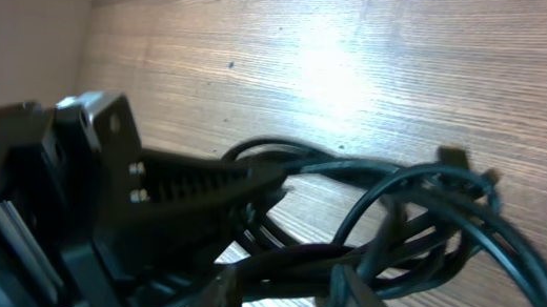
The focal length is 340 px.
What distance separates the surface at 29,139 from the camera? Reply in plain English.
The surface at 29,139 is at a depth of 111 mm.
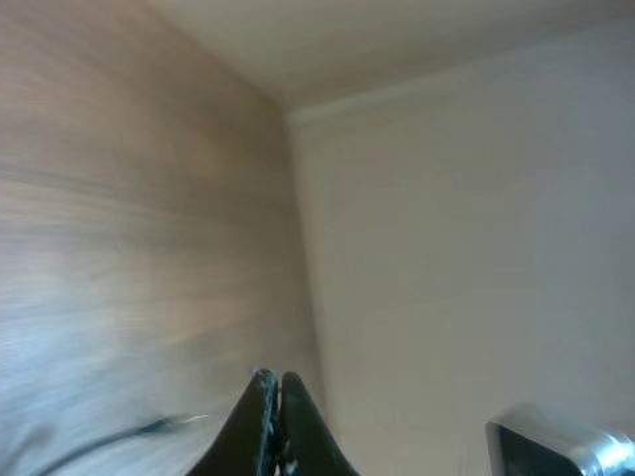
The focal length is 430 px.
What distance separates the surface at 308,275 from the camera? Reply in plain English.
The surface at 308,275 is at a depth of 872 mm.
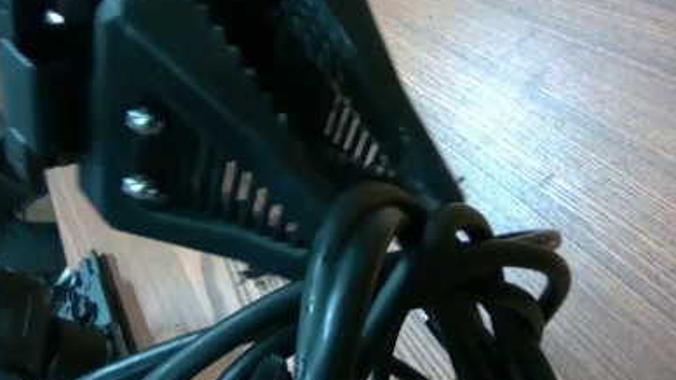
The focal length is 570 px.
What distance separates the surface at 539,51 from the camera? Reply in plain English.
The surface at 539,51 is at a depth of 439 mm.
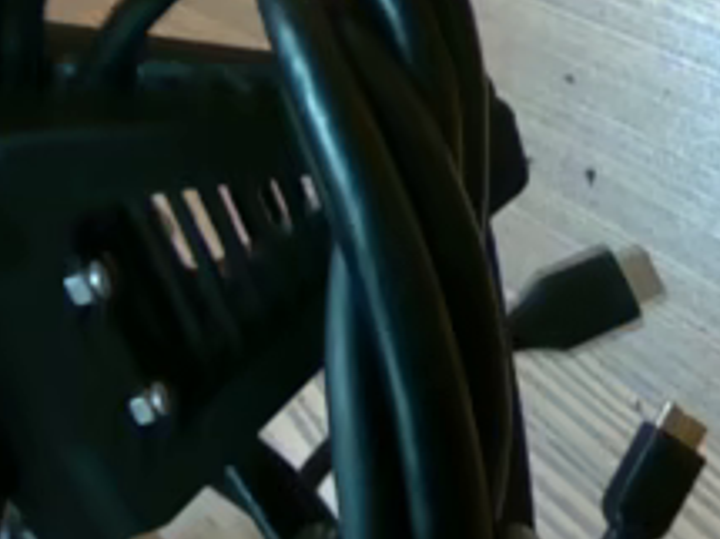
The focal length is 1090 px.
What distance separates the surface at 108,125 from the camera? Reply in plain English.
The surface at 108,125 is at a depth of 140 mm.
